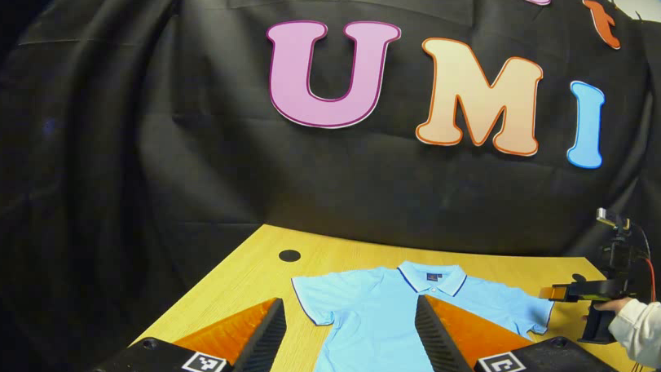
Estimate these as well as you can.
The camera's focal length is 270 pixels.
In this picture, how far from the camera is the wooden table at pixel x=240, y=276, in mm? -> 492 millimetres
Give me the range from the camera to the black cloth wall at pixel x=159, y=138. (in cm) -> 64.3 centimetres
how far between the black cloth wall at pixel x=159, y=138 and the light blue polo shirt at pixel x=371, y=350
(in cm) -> 78.9 centimetres
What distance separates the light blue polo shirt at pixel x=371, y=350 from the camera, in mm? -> 323 millimetres
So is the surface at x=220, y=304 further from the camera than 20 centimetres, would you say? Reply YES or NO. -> YES
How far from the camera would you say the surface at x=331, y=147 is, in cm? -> 60.9 centimetres
